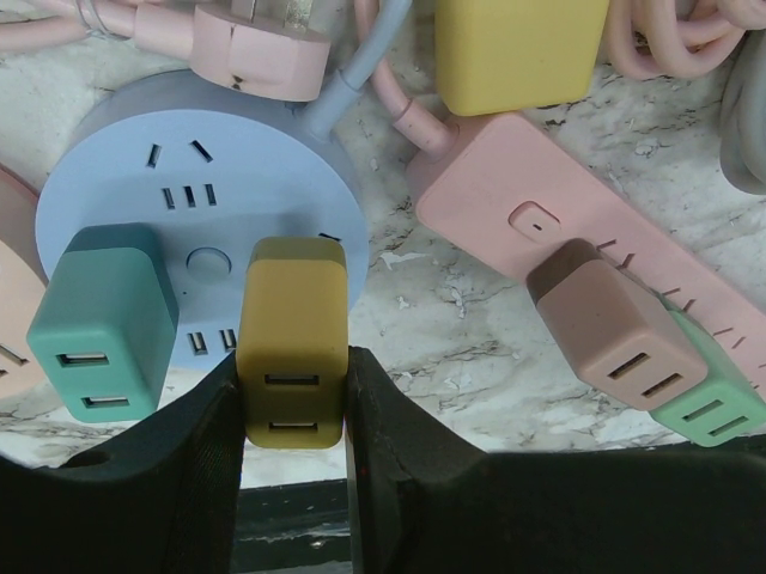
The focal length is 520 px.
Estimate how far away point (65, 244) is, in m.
0.163
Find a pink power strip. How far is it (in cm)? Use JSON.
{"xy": [510, 197], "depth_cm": 16.4}
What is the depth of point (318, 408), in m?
0.124
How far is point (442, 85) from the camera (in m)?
0.149
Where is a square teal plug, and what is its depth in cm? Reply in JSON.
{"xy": [101, 335], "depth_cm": 12.8}
